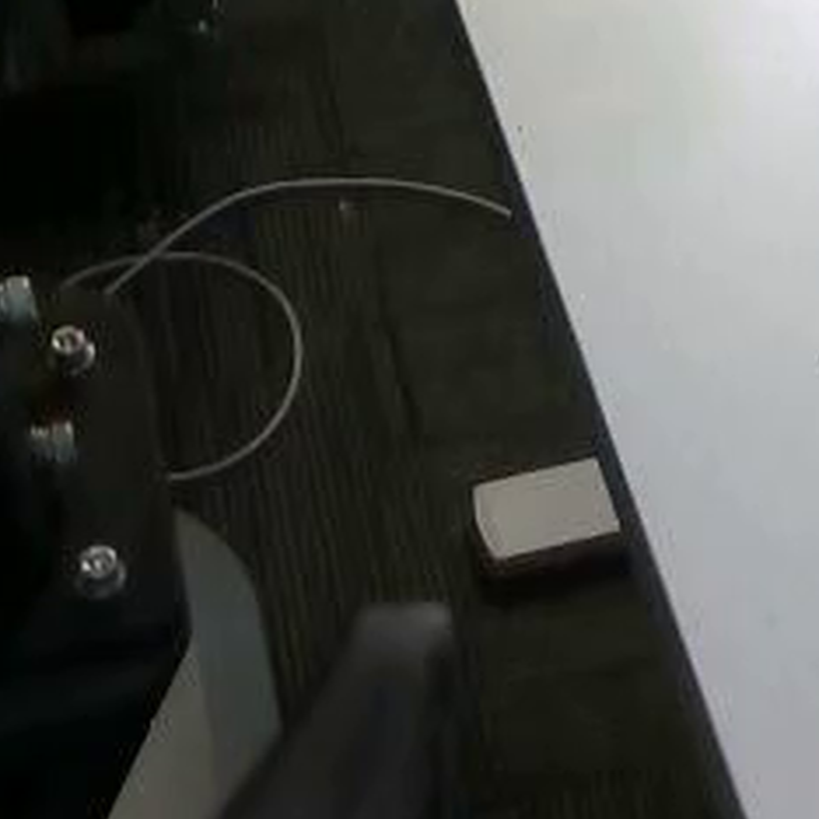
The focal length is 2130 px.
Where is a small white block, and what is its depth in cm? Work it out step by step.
Location: (544, 512)
Opposite edges: (536, 471), (557, 577)
Span in the image = sqrt((557 - 536)**2 + (577 - 471)**2) = 108 px
True span ~ 6.7 cm
Depth = focal length * true span / span in the image = 2130 * 6.7 / 108 = 132.1 cm
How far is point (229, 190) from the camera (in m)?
1.58
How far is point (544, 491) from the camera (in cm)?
133.6
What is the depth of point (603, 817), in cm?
122.7
